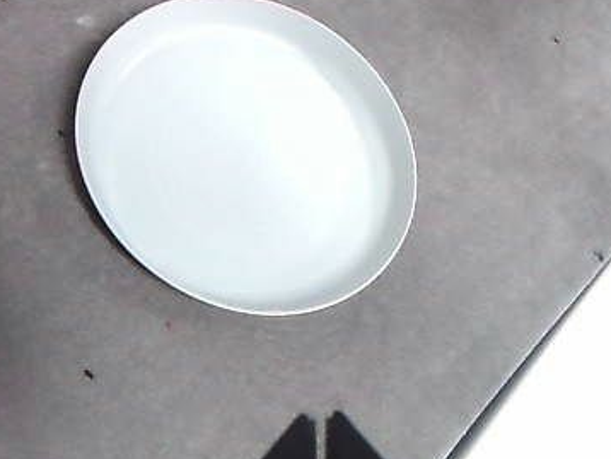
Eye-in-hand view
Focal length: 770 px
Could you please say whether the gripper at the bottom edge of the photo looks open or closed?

Closed, or very nearly closed

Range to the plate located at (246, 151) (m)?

0.427 m.

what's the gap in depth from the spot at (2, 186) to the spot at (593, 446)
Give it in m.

0.063 m.

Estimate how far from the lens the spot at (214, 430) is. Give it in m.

0.368 m.

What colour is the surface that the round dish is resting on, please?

Grey

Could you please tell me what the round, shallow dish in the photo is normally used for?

It is normally used for holding or serving food.

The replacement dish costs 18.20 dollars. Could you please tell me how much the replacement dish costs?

18.20 dollars

